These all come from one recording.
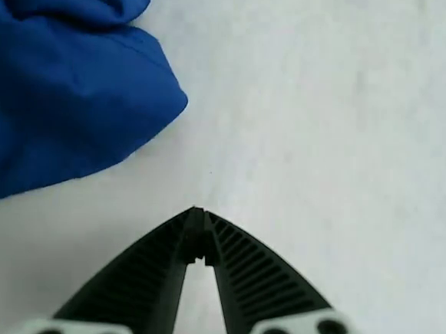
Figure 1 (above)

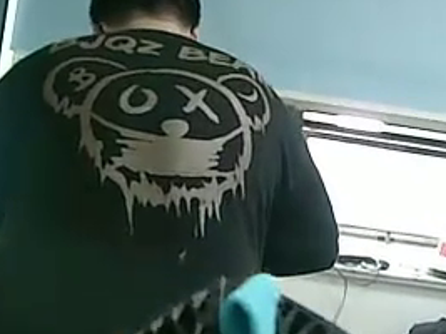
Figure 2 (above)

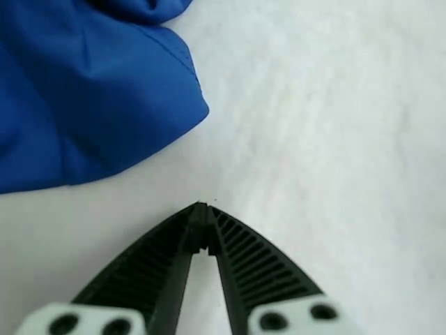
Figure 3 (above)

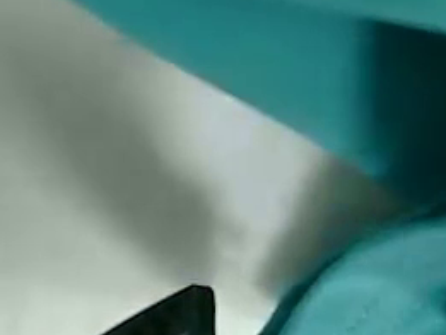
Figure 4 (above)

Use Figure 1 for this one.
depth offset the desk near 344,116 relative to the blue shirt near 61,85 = 3.3 cm.
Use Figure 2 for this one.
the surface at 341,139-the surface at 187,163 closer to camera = The surface at 187,163.
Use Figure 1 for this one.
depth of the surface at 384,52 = 16.0 cm.
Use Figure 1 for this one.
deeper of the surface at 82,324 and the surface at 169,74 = The surface at 169,74.
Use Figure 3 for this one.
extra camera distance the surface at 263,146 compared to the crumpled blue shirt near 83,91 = 2.7 cm.
